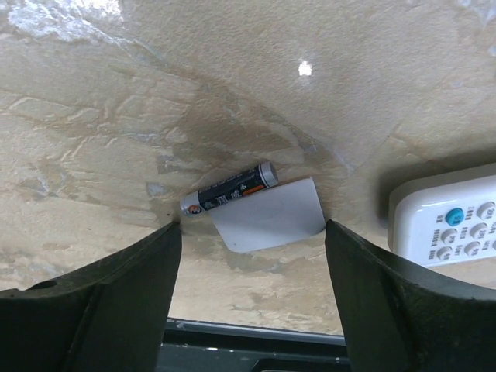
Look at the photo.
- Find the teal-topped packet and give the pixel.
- I can't see the teal-topped packet here.
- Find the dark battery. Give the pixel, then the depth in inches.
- column 228, row 189, 5 inches
